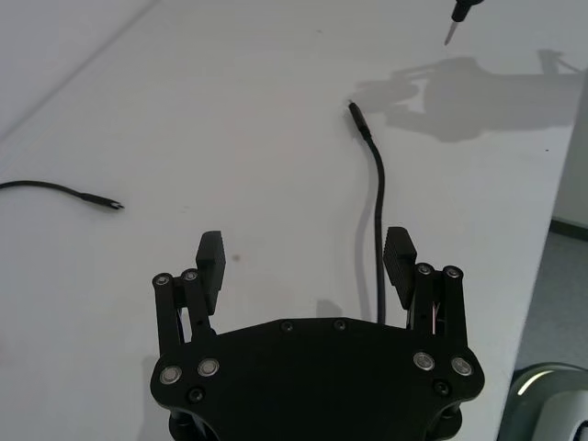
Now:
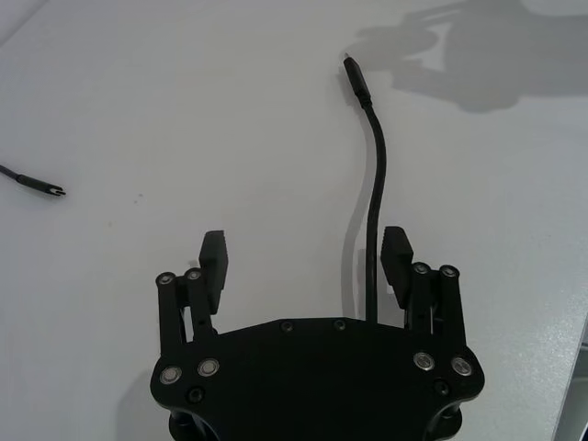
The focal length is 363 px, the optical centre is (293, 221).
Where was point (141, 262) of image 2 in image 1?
[192, 259]
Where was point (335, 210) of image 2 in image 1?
[347, 218]
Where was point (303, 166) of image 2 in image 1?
[319, 185]
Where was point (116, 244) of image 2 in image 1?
[169, 246]
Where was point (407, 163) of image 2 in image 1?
[402, 182]
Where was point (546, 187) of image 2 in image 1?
[511, 199]
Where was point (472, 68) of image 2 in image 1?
[449, 111]
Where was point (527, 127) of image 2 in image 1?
[494, 154]
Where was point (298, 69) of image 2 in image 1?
[309, 111]
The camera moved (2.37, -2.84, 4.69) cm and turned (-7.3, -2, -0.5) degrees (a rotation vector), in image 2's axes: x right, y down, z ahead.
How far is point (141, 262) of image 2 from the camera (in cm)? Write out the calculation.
Match in image 1: (192, 259)
Lens distortion: small
Without the rotation = (192, 259) rotated by (7.3, 2, 0.5) degrees = (206, 212)
Shift in x = 206 - 141 = 65 px
Pixels from centre = 206 - 293 = -87 px
Depth = (focal length * move right - pixels from centre * move ahead) / shift = (363 * 2.37 - (-87) * 4.69) / 65 = (860.31 - (-408.03)) / 65 = 1268.34 / 65 = 19.5 cm
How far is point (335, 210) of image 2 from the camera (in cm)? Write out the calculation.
Match in image 1: (347, 218)
Lens distortion: small
Without the rotation = (347, 218) rotated by (7.3, 2, 0.5) degrees = (361, 172)
Shift in y = 172 - 210 = -38 px
Pixels from centre = 172 - 221 = -49 px
Depth = (focal length * move down - pixels from centre * move ahead) / shift = (363 * (-2.84) - (-49) * 4.69) / (-38) = (-1030.92 - (-229.81)) / (-38) = -801.11 / (-38) = 21.1 cm
